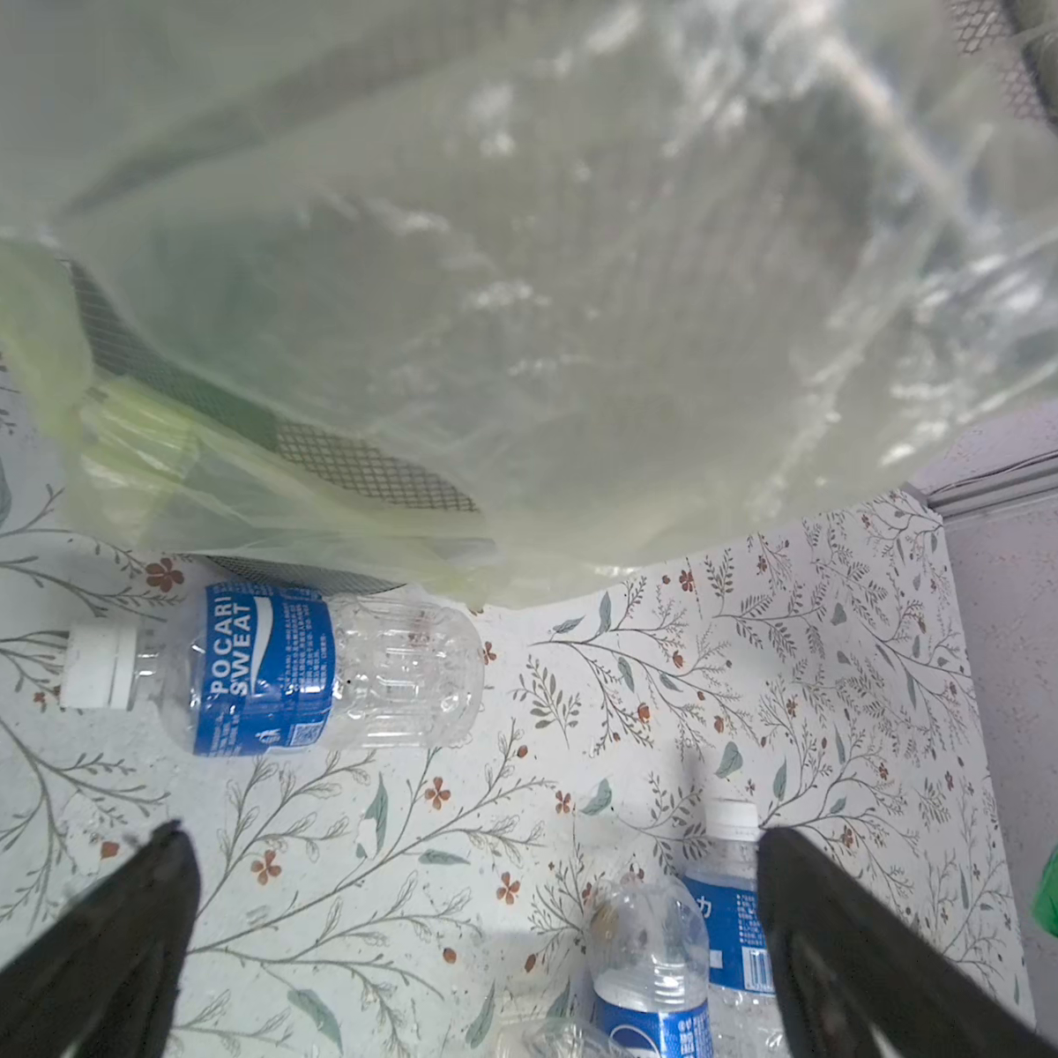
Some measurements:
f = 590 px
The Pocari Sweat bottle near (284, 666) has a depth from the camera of 218 millimeters.
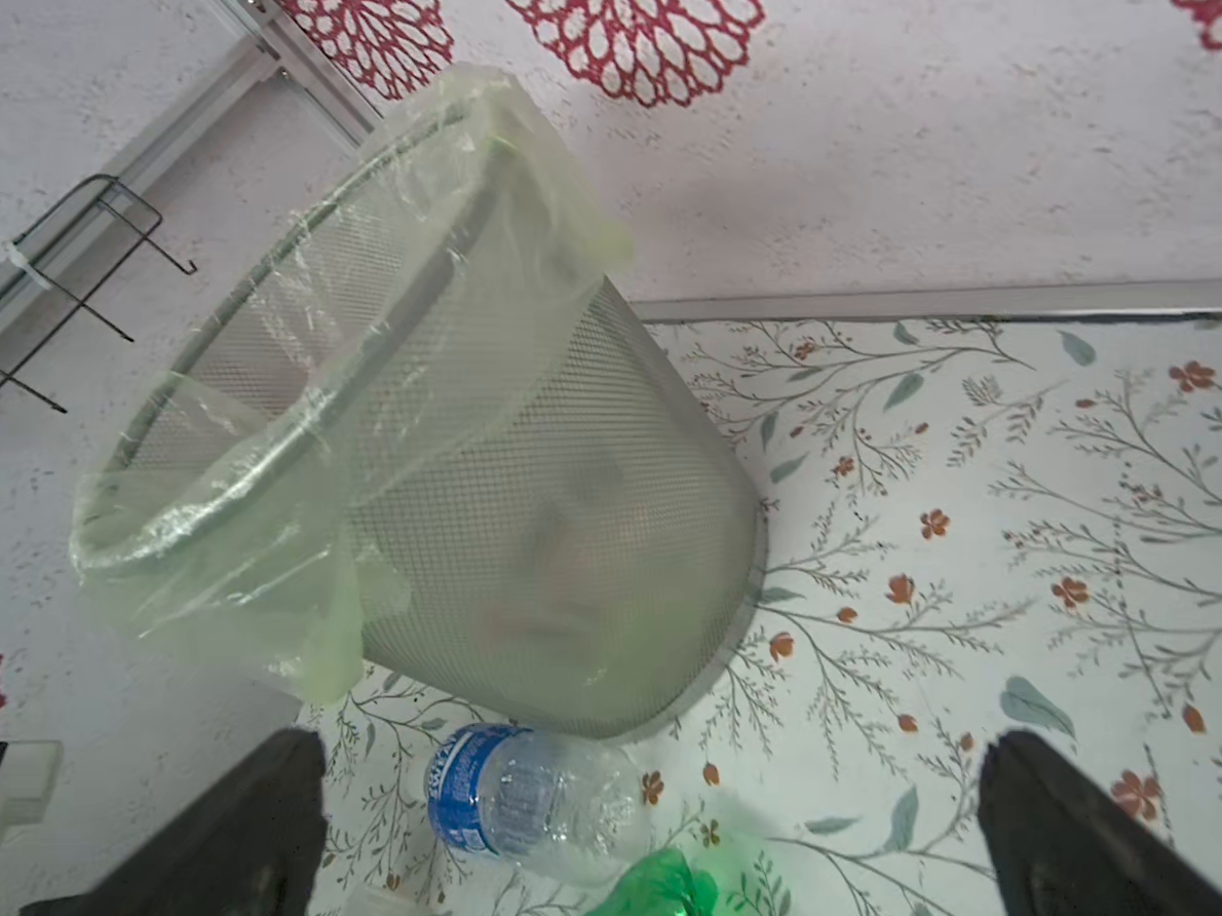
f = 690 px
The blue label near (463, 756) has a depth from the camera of 405 millimeters.
